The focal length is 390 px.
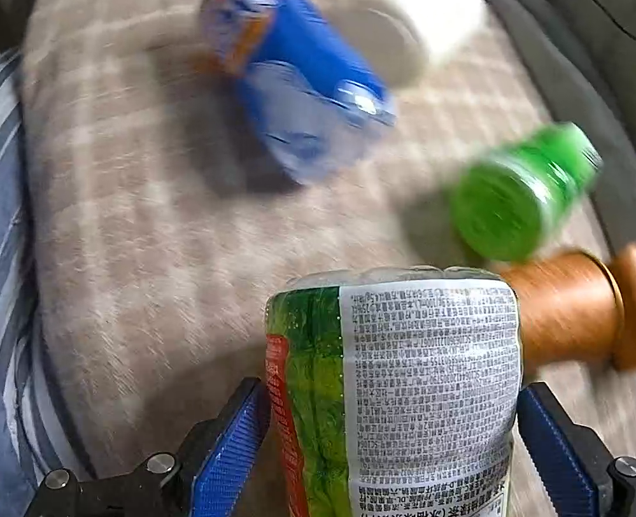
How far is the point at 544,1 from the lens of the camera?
12.07 inches

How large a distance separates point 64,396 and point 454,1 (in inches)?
12.51

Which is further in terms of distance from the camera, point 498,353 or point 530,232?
point 530,232

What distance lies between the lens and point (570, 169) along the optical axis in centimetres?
20.6

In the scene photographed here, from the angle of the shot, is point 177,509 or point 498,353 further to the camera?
point 498,353

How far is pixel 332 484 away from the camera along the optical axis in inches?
3.61

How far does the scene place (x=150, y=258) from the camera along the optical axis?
0.181 meters

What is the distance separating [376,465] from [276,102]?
0.490 ft

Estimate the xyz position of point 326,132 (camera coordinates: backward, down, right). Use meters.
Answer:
(-0.165, -0.055, 0.003)

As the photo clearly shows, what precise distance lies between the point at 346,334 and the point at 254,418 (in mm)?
42

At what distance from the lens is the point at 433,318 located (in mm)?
91

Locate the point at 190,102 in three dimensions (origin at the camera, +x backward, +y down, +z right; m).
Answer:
(-0.211, -0.091, -0.078)

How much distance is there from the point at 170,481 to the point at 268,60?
170mm

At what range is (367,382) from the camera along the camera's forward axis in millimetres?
91

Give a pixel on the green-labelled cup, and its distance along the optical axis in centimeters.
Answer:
(395,427), 8.8 centimeters

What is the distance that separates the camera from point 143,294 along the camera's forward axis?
0.175 meters

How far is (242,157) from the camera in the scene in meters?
0.209

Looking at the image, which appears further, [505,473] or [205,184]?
[205,184]
